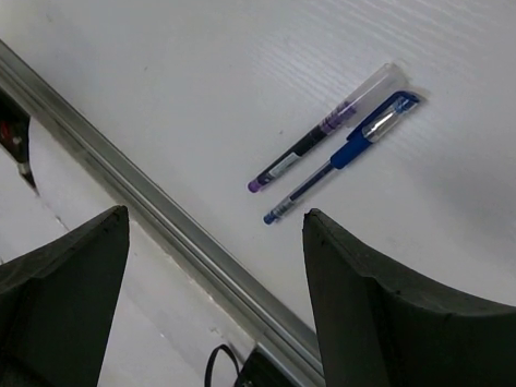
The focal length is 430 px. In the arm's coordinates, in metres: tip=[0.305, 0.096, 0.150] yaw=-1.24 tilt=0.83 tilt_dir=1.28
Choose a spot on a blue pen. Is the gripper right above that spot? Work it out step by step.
Blue pen: at (385, 118)
Going straight down, the gripper lands at: (377, 123)
Error right in the image: about 0.004 m
Error up in the image: about 0.004 m
Image right, in the arm's axes = (cos(yaw), sin(yaw)) = (cos(-1.24), sin(-1.24)) = (0.325, -0.946)
Image up, in the arm's axes = (-sin(yaw), cos(yaw)) = (0.946, 0.325)
Move = error right * image right + error up * image up = 0.004 * (0.325, -0.946) + 0.004 * (0.946, 0.325) = (0.005, -0.002) m
Goal = tip + move = (0.305, 0.096) + (0.005, -0.002) = (0.310, 0.094) m
Length of the move = sqrt(0.005^2 + (-0.002)^2) = 0.005 m
Lined up (within 0.02 m)? 0.005 < 0.02, so yes
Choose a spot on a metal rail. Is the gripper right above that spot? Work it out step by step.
Metal rail: at (288, 341)
Going straight down, the gripper lands at: (377, 123)
Error right in the image: about -0.057 m
Error up in the image: about -0.219 m
Image right, in the arm's axes = (cos(yaw), sin(yaw)) = (cos(-1.24), sin(-1.24)) = (0.325, -0.946)
Image up, in the arm's axes = (-sin(yaw), cos(yaw)) = (0.946, 0.325)
Move = error right * image right + error up * image up = -0.057 * (0.325, -0.946) + (-0.219) * (0.946, 0.325) = (-0.226, -0.017) m
Goal = tip + move = (0.305, 0.096) + (-0.226, -0.017) = (0.079, 0.079) m
Length of the move = sqrt((-0.226)^2 + (-0.017)^2) = 0.227 m
Lined up (within 0.02 m)? 0.227 >= 0.02, so no
